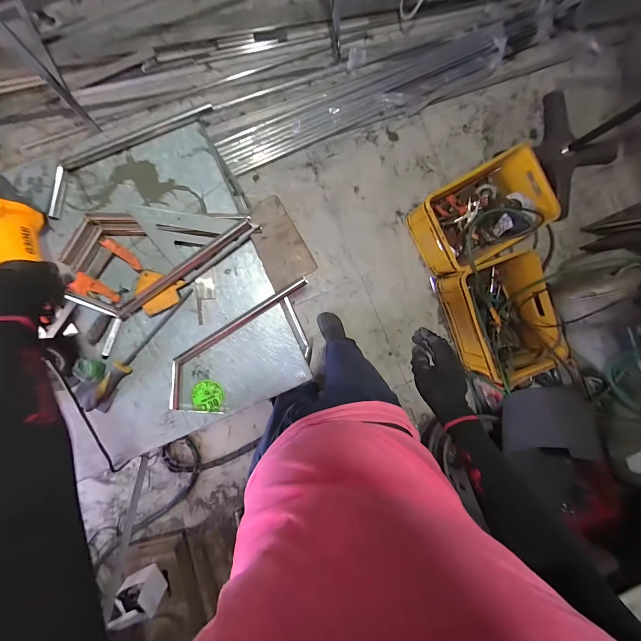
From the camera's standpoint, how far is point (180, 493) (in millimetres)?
1456

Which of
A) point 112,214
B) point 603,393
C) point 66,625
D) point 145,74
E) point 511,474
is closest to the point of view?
point 66,625

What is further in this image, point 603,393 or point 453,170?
point 453,170

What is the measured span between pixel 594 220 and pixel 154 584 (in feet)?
9.449

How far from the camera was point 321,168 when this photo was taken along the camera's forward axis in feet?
4.750

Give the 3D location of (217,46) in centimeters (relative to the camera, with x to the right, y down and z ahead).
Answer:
(-50.7, -134.3, 139.6)

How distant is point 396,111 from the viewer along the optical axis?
1.458 metres

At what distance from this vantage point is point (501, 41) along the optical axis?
143.3 cm

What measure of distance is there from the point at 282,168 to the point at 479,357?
4.395 feet

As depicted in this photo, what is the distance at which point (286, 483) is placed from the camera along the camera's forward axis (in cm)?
34.3

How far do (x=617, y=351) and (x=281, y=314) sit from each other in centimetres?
137.8

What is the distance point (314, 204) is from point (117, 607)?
2.037 metres

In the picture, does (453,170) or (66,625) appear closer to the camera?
(66,625)

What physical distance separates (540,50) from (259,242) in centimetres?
191.7

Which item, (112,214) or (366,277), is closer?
(112,214)

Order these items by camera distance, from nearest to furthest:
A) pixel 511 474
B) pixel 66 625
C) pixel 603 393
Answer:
pixel 66 625, pixel 511 474, pixel 603 393

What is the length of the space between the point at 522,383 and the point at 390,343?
66.5 cm

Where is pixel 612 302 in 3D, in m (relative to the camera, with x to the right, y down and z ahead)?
(1.141, -0.071, 1.112)

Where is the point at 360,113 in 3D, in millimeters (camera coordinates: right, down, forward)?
(201, -1043, 1437)

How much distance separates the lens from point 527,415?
1.421 m

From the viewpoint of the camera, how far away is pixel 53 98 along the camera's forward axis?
1.326 meters

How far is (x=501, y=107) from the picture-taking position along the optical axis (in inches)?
59.67

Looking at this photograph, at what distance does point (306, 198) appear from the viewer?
4.815ft
